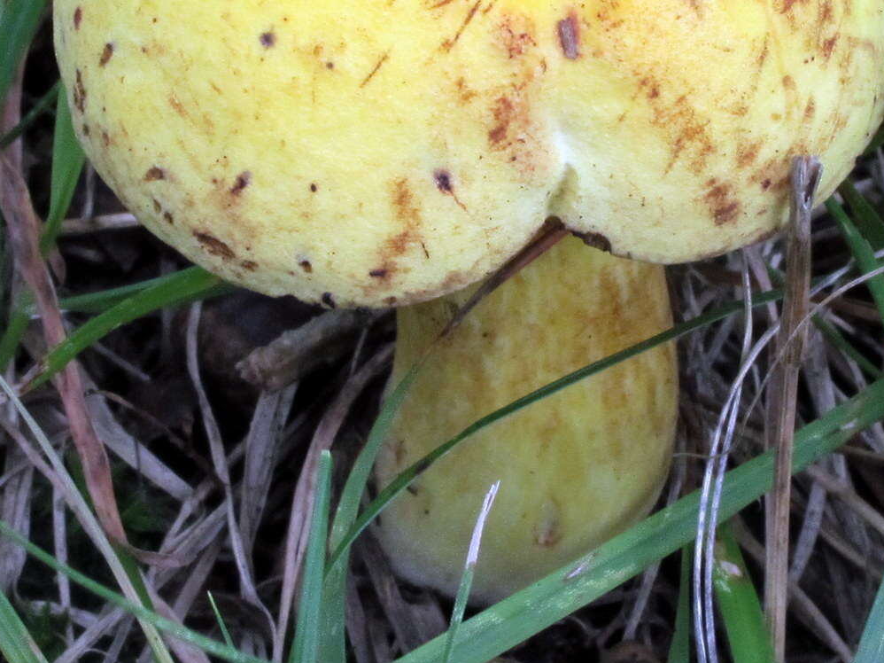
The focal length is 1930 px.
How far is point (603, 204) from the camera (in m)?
0.207
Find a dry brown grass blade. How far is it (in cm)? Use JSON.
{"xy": [787, 400], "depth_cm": 23.3}
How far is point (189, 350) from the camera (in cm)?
27.9
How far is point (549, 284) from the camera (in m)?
0.242
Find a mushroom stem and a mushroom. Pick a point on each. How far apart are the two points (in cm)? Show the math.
Mushroom stem: at (543, 441), depth ≈ 24.8 cm
Mushroom: at (483, 35), depth ≈ 19.6 cm
Gap across the image ≈ 4.9 cm
Depth gap = 24.8 - 19.6 = 5.2 cm
Distance = sqrt(gap across the image^2 + depth gap^2) = sqrt(4.9^2 + 5.2^2) = 7.1 cm
